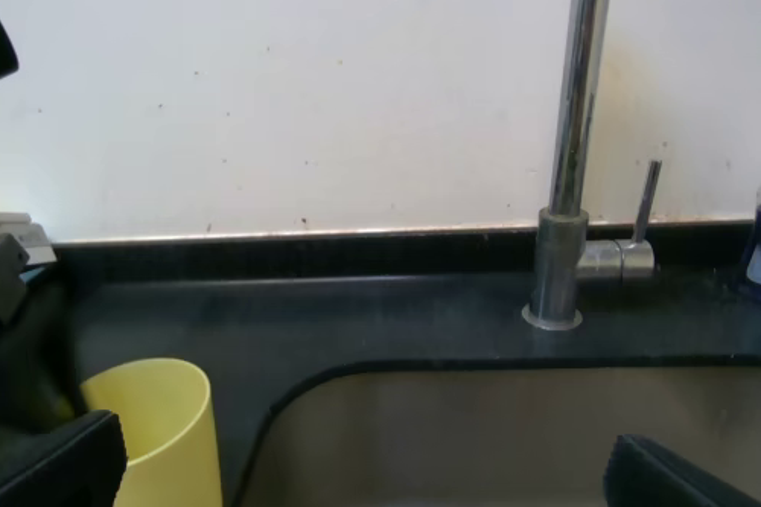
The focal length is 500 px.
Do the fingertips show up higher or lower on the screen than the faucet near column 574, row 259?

The fingertips are lower in the picture.

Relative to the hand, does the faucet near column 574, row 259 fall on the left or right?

Looks like right.

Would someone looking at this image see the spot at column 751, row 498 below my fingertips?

Yes.

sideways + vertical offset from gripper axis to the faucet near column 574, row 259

Go 6.3 inches right and 4.0 inches down.

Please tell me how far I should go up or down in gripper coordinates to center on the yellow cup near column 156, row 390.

Move 4.1 inches down.

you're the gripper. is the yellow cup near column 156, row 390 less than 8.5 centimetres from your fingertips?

no

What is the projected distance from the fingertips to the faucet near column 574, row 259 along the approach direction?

11.0 inches or so.

